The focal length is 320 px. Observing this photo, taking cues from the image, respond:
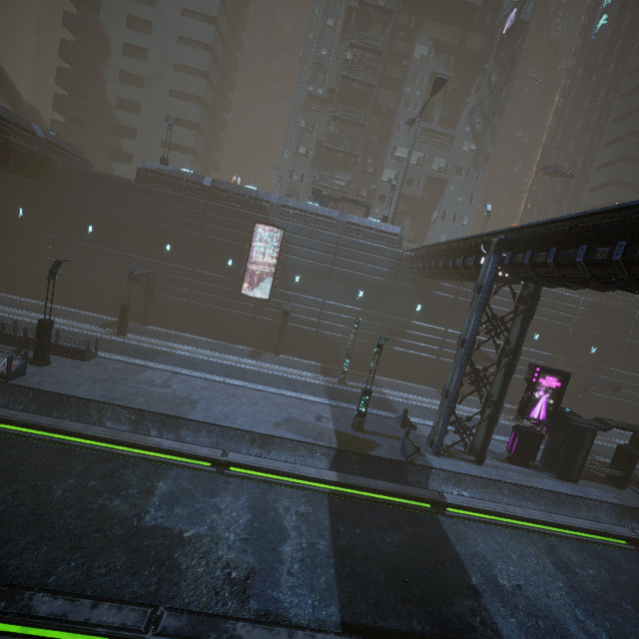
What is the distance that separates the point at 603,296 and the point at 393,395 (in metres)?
23.8

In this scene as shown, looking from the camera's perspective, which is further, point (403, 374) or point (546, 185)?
point (546, 185)

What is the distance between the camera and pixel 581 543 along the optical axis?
14867 millimetres

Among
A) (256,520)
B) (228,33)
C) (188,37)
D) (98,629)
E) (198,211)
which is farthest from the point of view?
(228,33)

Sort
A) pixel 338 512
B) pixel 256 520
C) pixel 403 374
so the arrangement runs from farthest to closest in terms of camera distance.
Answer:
pixel 403 374
pixel 338 512
pixel 256 520

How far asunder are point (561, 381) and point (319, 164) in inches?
1302

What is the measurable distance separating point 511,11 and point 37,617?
57.1m

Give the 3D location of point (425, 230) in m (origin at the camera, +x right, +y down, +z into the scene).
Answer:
(15.44, -12.98, 46.41)

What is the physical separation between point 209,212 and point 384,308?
18.0 metres

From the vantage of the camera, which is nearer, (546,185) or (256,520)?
(256,520)

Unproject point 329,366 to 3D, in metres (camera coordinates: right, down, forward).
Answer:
(0.98, 4.45, 29.97)

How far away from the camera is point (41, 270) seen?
27750mm

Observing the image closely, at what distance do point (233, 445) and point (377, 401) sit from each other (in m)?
12.1

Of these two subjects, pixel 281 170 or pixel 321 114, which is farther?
pixel 281 170

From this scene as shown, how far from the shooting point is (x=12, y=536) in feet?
29.7

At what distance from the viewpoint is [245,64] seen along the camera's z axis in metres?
65.2

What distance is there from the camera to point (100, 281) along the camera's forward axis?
28.1 metres

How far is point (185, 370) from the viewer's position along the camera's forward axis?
68.3 ft

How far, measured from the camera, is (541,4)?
61.1 m

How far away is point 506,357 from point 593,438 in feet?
22.5

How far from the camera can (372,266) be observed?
2919cm

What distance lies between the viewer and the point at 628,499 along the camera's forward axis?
17953mm

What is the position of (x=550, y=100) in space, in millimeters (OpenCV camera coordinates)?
(46933, -44500, 64875)
